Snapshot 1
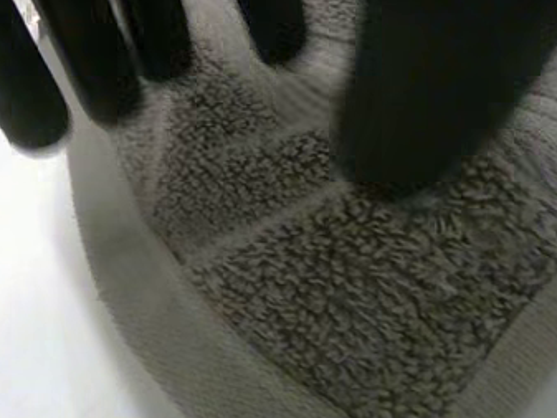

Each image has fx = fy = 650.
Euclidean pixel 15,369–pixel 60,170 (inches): 3.6
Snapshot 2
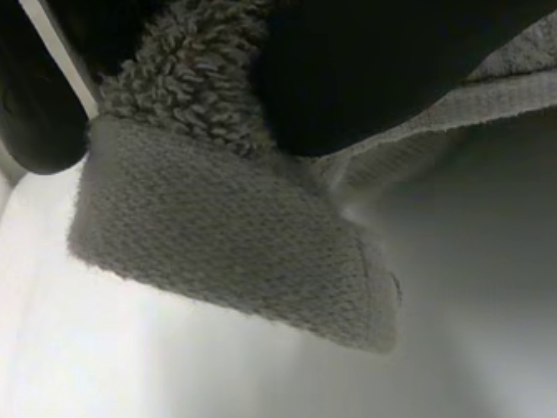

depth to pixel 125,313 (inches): 12.8
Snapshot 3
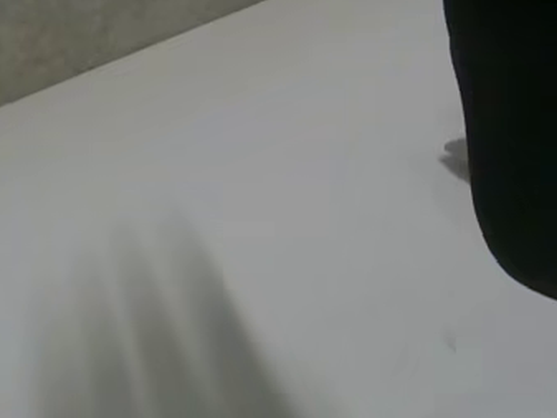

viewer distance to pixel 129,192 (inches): 14.6
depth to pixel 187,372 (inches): 9.8
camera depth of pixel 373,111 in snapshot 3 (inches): 14.4
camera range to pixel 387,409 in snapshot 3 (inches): 8.6
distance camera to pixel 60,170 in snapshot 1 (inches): 9.7
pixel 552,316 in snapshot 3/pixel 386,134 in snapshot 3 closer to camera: pixel 552,316 in snapshot 3
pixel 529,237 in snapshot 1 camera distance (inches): 5.0
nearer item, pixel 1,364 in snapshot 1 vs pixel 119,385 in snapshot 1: pixel 119,385 in snapshot 1
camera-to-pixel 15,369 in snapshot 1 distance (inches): 6.9
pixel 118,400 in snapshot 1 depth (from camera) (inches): 5.9
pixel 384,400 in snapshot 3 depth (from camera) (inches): 8.7
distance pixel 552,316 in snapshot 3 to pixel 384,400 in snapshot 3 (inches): 2.5
